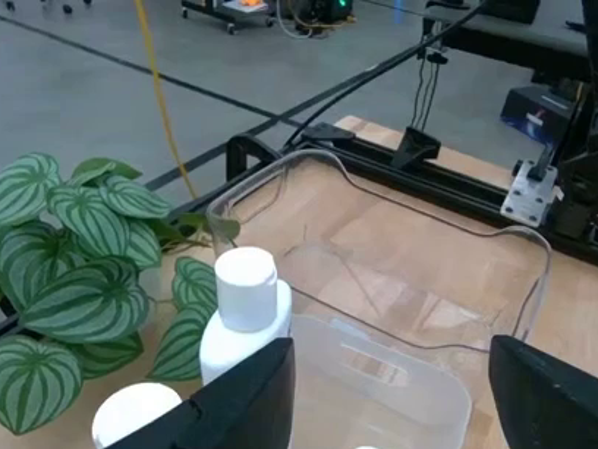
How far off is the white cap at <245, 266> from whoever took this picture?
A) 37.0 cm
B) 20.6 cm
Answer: B)
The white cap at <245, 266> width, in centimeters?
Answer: 2.5 cm
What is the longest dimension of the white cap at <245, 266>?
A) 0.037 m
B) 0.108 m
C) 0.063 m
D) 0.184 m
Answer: A)
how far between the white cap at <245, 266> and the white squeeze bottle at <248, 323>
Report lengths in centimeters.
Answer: 2.6 cm
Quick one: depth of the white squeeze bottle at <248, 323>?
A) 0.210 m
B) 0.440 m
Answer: A)
